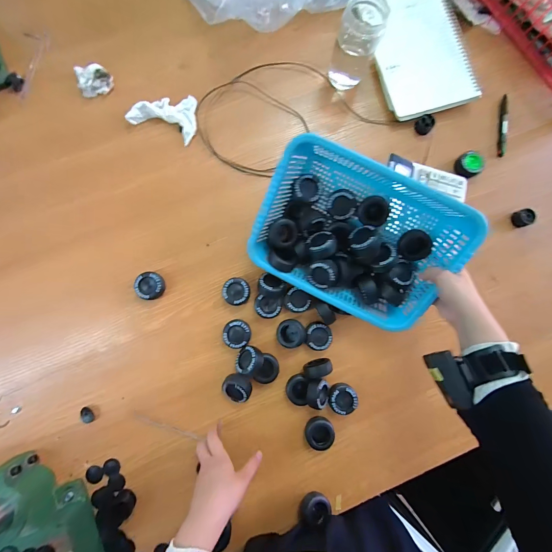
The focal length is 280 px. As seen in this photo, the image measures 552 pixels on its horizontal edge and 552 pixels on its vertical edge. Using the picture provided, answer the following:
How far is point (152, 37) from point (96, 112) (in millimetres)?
207

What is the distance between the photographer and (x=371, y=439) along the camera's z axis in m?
0.535

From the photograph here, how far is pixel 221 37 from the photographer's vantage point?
63.0 centimetres

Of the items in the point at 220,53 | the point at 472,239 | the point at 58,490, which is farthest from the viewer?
the point at 220,53

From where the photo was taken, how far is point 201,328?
52.2 centimetres

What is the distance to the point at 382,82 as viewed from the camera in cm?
57.5

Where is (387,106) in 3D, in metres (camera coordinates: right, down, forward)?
(0.232, -0.355, 0.583)

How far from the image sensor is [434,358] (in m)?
0.392

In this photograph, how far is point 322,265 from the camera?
1.517 ft

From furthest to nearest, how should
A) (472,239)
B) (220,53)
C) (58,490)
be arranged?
1. (220,53)
2. (58,490)
3. (472,239)

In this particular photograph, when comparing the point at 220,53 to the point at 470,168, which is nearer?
the point at 470,168

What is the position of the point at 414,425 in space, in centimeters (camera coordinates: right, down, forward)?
(25.2, 27.2, 52.3)

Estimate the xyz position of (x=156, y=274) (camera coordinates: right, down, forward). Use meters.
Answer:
(-0.216, -0.002, 0.506)

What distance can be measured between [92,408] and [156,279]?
253 millimetres

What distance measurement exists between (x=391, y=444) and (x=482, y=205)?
525mm

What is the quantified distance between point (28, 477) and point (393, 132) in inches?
35.70

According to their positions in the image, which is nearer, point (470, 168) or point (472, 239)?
point (472, 239)

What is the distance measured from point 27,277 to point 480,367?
0.788m

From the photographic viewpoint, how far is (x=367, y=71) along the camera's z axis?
1.909 ft

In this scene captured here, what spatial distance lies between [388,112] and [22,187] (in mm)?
765

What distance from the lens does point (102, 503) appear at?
494 millimetres

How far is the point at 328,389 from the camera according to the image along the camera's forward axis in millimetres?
512

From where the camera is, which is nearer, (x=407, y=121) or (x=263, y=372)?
(x=263, y=372)
